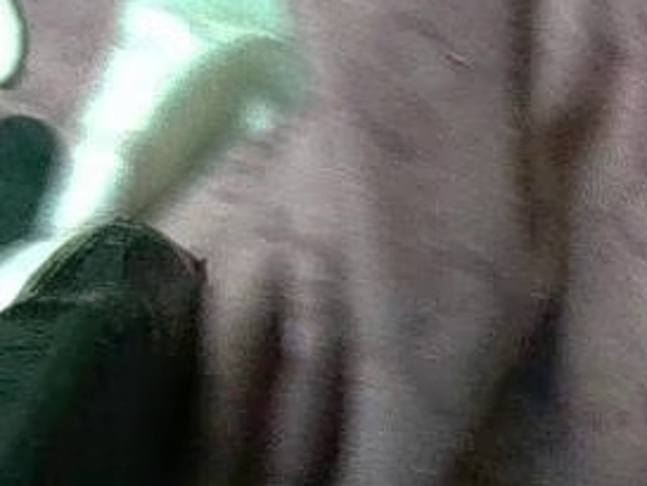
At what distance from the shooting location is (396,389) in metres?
0.088

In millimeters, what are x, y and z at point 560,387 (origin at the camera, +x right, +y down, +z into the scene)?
(24, 15, 98)

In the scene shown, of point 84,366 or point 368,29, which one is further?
point 368,29

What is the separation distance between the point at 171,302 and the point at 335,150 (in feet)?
0.069

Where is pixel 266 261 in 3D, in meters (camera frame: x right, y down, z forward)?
(-0.005, 0.002, 0.096)

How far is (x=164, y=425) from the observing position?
0.086m

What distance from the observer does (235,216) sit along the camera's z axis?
101 mm

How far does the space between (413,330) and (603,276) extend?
0.88 inches

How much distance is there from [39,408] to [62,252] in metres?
0.024

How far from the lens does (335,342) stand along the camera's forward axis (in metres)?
0.092

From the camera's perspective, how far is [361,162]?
0.093 m

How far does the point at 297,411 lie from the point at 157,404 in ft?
0.044

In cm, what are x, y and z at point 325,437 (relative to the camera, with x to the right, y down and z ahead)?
(0.0, 1.8, 9.0)

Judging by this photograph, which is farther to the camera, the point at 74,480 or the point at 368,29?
the point at 368,29

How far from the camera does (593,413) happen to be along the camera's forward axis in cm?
9.6

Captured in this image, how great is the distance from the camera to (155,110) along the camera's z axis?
0.131 meters

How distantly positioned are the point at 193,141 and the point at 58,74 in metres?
0.147

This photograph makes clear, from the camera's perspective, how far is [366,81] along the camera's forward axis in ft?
0.312

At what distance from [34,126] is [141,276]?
0.173m

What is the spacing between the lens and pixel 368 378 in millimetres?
89
